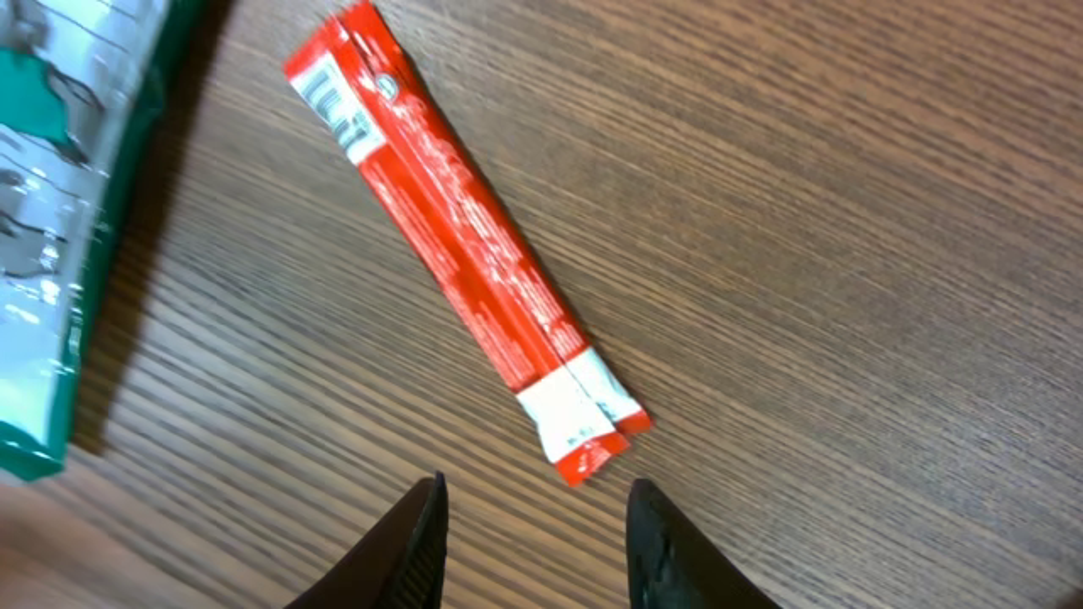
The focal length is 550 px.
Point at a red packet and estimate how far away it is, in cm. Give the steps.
Location: (351, 75)
Opposite edges: (428, 268), (507, 215)
Apparent size = sqrt((507 - 428)**2 + (268 - 215)**2) = 95 px
True size ~ 2.8 cm
Distance = focal length * true size / apparent size = 550 * 2.8 / 95 = 16.2 cm
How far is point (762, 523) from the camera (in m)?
0.169
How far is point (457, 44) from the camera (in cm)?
16.0
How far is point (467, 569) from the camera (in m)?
0.189
